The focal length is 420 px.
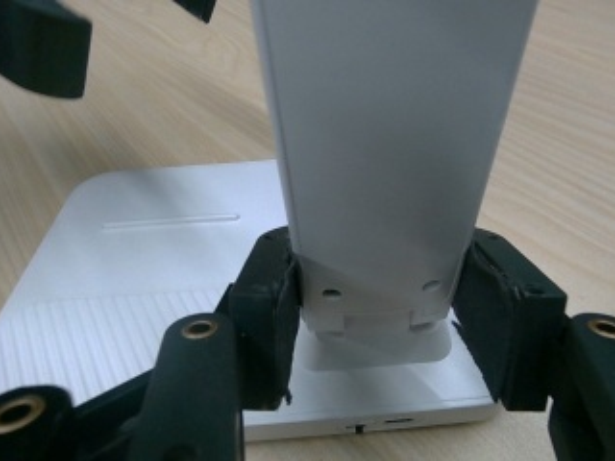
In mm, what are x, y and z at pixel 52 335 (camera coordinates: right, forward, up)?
(-79, 136, -33)

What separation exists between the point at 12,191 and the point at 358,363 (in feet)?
0.66

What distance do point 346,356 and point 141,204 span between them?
0.12 metres

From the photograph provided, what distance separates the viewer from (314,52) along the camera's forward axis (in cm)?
5.4

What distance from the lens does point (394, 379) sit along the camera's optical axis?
11.1 centimetres

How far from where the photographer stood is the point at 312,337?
112 millimetres

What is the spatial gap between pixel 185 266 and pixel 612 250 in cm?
17.2

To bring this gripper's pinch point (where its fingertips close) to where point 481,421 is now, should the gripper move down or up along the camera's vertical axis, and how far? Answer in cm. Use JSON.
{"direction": "down", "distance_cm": 4.5}

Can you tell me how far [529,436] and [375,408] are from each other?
0.05 metres

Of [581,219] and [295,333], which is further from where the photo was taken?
[581,219]

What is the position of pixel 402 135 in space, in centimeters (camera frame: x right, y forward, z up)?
(1.4, 6.2, 1.4)

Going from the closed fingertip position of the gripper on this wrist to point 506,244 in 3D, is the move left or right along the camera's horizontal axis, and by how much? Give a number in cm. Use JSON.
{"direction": "right", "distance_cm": 2.5}

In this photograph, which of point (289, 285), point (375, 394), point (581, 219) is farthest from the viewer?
point (581, 219)

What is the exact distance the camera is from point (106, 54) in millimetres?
318

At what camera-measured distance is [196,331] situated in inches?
2.77

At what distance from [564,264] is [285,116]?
15.0 cm

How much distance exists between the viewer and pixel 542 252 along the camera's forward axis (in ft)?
0.54

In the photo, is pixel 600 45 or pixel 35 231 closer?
pixel 35 231

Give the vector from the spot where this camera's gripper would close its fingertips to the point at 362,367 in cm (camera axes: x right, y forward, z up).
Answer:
(-0.2, 0.3, -3.0)

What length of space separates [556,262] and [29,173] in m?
0.26

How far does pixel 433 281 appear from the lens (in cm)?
8.7

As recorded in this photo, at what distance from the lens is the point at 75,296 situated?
0.15 metres

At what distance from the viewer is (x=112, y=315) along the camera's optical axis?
0.14 m

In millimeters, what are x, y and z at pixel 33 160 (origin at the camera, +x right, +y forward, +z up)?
(-148, 237, 38)

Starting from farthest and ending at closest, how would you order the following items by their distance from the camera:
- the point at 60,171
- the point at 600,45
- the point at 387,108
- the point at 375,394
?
the point at 600,45, the point at 60,171, the point at 375,394, the point at 387,108

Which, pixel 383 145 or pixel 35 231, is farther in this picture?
pixel 35 231

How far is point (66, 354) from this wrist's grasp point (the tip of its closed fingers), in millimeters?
94
